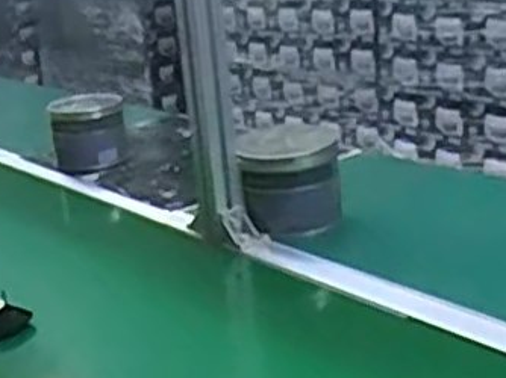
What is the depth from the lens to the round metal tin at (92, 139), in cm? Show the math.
Edge pixels: (86, 93), (86, 175)
Real size across the line of sight ≈ 14.1 cm
Size in the image = 175 − 93 = 82 px
Focal length ≈ 920 px
Depth = focal length × real size ÷ size in the image = 920 × 14.1 ÷ 82 = 158.2 cm
